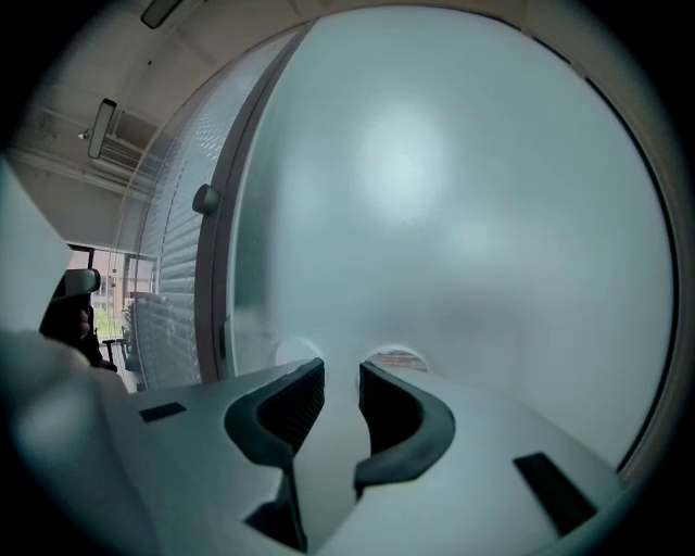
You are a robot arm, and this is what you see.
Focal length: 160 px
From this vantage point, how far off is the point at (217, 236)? About 0.135 meters from the camera.
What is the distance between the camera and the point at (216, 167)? Its depth is about 0.148 meters.
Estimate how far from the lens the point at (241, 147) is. 0.143 meters or so.
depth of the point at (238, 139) I'd estimate 0.147 meters.
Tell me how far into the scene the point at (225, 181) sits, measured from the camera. The depth is 0.141 meters.
